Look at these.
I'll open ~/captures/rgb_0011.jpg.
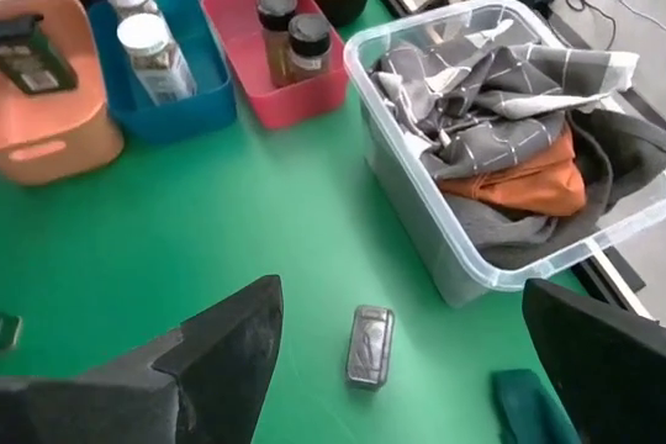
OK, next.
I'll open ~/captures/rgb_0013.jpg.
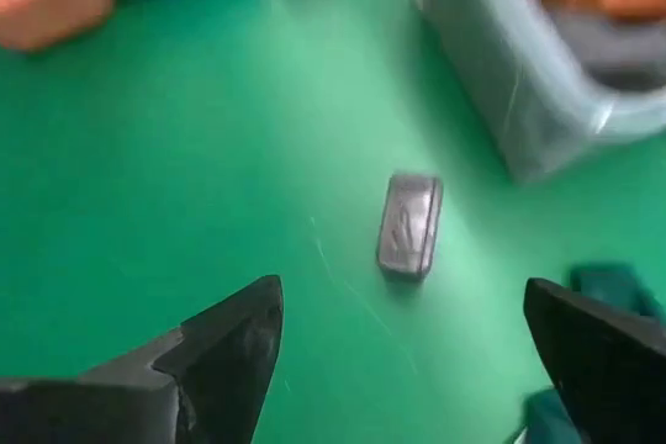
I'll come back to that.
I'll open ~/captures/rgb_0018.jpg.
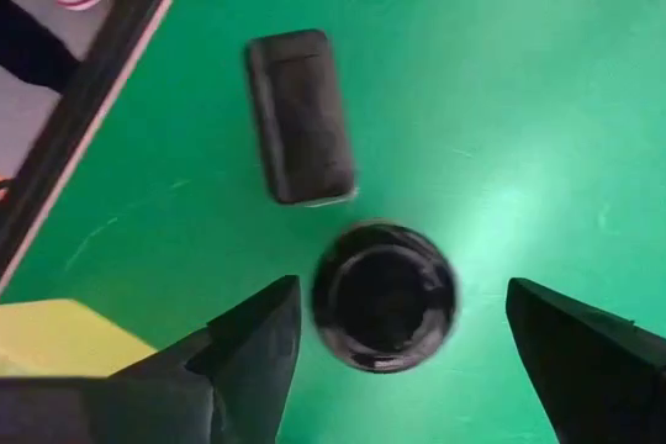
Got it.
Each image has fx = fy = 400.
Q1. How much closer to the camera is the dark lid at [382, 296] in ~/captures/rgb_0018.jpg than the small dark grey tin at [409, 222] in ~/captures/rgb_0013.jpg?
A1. 110 mm.

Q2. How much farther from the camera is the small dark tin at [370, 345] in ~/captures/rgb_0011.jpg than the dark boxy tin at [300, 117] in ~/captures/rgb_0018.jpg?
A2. 166 mm.

